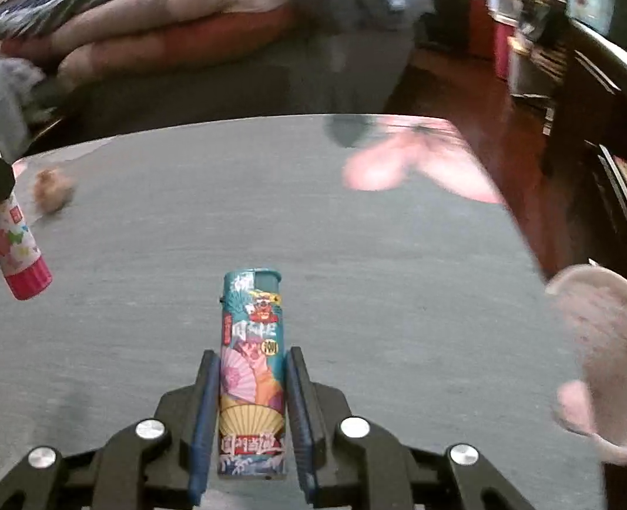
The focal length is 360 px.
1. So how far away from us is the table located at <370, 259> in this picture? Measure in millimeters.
Approx. 234 millimeters.
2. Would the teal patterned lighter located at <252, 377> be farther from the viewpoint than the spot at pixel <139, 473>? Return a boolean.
True
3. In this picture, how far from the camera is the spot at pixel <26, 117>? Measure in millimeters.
Approx. 565 millimeters.
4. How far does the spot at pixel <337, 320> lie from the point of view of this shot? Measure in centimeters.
Approx. 20.4 centimeters.
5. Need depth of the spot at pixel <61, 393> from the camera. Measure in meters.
Approx. 0.164 meters.
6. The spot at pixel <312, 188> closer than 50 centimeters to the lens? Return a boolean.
True
